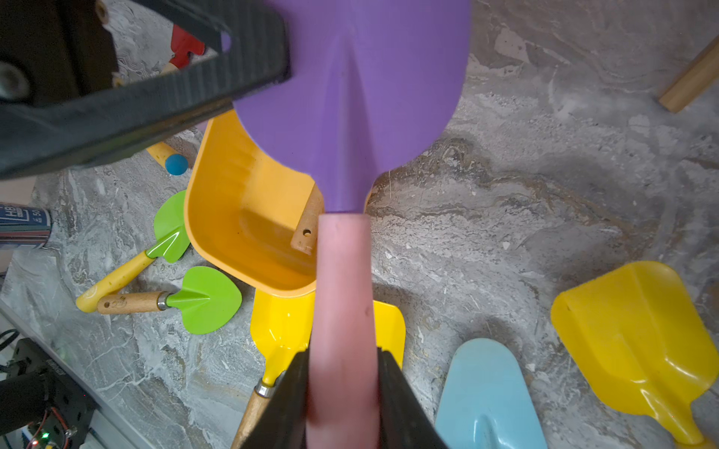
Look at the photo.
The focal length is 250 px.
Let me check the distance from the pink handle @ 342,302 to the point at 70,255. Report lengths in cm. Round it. Around 54 cm.
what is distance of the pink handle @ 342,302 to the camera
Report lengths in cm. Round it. Its depth is about 7 cm.
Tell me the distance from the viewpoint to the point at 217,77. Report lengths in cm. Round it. 7 cm, roughly.
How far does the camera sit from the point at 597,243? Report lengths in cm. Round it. That's 19 cm.
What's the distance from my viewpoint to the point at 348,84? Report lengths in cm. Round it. Maybe 8 cm.
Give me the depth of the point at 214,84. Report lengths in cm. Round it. 7 cm or so.
